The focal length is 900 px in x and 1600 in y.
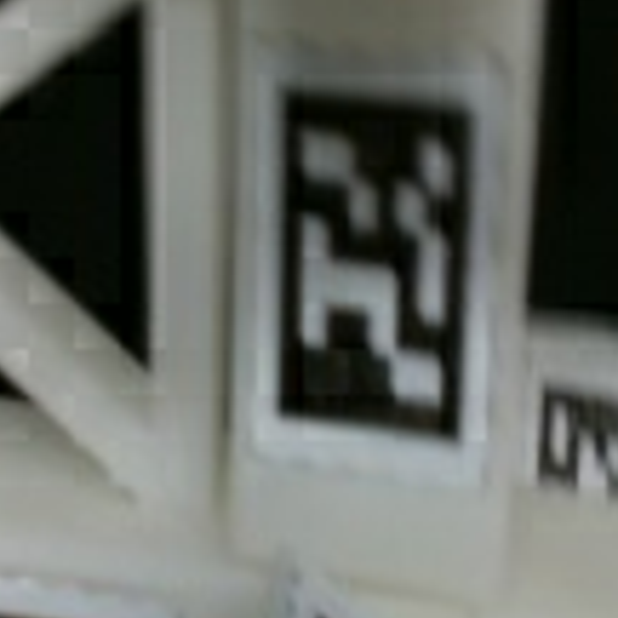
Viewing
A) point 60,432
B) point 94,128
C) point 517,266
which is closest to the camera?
point 517,266

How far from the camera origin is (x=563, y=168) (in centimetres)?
19.8

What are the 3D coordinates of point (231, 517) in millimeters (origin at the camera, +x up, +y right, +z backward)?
(-13, -9, -102)

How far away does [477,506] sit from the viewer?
10.2cm

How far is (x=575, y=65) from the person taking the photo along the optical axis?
0.643 feet

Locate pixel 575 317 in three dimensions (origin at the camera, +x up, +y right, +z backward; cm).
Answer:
(-0.1, 5.8, -20.1)

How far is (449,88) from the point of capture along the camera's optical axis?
9.6 centimetres

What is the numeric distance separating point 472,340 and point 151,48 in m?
0.041

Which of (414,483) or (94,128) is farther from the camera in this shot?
(94,128)

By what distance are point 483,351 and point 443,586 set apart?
0.016m

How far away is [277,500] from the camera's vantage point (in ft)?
0.333

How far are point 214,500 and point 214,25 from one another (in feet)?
0.105

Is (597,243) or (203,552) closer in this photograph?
(203,552)

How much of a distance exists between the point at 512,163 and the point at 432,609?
0.097 feet

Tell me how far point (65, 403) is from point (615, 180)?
13.3cm

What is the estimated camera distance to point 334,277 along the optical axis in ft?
0.323

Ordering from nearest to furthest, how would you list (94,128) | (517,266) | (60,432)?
(517,266) < (60,432) < (94,128)

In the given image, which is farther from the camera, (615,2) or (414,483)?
(615,2)

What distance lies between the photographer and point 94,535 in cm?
10.4

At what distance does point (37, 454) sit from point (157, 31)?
36 millimetres

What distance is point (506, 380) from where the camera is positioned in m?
0.100

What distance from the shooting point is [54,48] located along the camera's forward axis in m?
0.104

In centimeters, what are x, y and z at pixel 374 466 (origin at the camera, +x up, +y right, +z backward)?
(-1.0, 0.7, -10.1)
